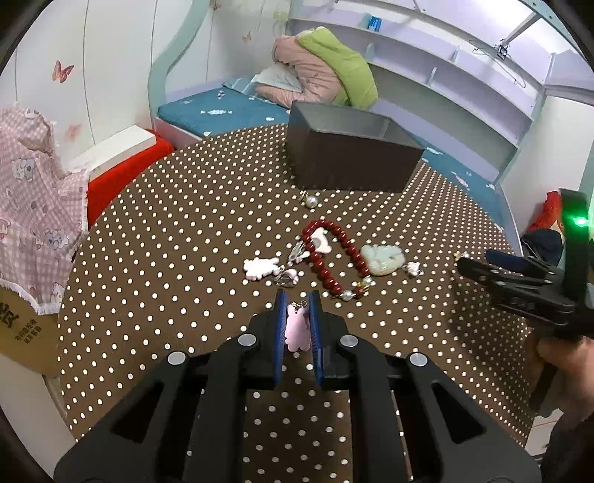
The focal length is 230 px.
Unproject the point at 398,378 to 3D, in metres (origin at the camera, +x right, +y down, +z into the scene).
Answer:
(0.035, 0.047, 0.062)

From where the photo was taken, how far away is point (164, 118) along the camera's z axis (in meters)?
0.95

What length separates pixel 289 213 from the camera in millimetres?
207

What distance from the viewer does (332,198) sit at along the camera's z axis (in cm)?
23.2

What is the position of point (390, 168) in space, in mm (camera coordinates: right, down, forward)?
(105, -80, 231)

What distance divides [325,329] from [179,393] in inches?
2.37

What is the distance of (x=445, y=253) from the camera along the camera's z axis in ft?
0.69

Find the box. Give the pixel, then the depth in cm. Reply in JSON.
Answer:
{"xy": [349, 155], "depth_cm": 20.9}

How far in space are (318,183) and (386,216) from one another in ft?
0.27

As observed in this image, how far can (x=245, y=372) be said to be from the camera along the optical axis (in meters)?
0.06

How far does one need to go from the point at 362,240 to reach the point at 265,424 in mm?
166

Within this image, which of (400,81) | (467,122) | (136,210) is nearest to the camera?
(136,210)

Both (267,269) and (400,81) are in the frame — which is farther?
(400,81)

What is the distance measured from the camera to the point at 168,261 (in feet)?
0.50

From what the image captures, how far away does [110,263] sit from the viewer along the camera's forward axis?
0.452ft

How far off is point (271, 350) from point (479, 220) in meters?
0.37

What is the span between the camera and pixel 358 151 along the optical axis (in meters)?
0.21

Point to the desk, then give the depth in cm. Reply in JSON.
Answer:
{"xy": [167, 241], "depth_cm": 16.3}

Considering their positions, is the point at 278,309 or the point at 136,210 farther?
the point at 136,210
